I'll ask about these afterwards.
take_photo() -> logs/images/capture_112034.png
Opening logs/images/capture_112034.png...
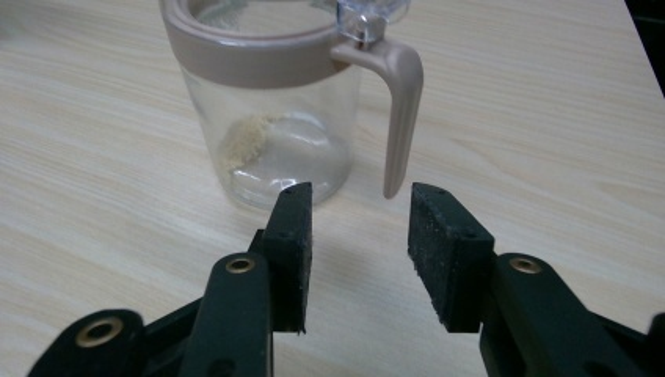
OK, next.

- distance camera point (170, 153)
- 0.205 m.
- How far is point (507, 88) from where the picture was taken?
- 0.258 m.
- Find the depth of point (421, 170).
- 0.203 m.
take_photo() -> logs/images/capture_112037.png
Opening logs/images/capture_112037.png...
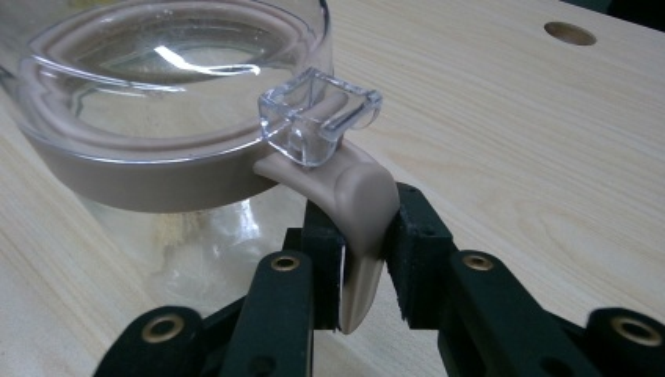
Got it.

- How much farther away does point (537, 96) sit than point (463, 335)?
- 0.196 m.
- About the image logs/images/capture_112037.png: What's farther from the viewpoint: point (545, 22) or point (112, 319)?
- Point (545, 22).
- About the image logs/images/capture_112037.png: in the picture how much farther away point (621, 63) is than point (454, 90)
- 0.049 m.
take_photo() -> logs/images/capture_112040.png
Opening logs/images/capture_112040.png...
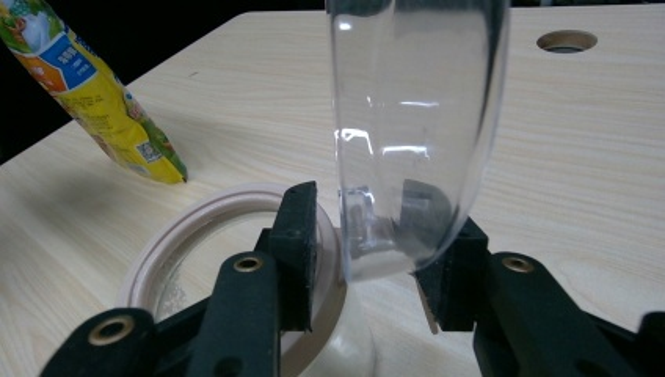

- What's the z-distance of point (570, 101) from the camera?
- 0.271 m.
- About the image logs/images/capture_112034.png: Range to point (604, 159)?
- 0.215 m.
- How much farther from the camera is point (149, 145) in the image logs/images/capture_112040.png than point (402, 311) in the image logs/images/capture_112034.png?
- 0.137 m.
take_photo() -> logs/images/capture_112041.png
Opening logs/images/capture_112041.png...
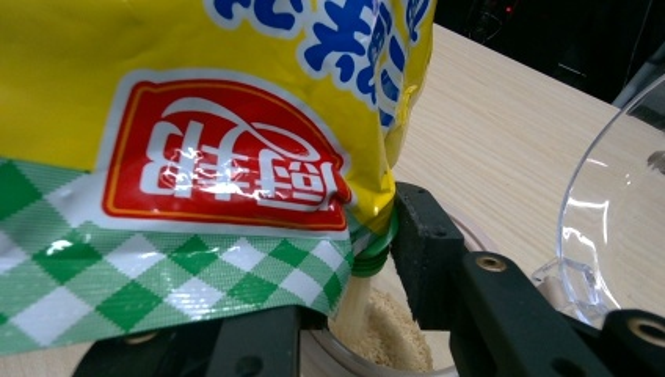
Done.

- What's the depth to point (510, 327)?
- 0.056 m.
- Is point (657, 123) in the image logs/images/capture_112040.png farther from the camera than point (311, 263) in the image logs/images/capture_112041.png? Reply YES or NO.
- YES.
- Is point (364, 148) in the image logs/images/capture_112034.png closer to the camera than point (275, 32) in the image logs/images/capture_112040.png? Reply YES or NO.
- YES.
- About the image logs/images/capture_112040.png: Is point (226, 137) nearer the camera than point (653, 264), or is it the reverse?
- Point (653, 264).
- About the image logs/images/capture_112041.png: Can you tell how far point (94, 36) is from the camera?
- 0.050 m.
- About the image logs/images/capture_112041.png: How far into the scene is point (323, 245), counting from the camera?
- 0.070 m.
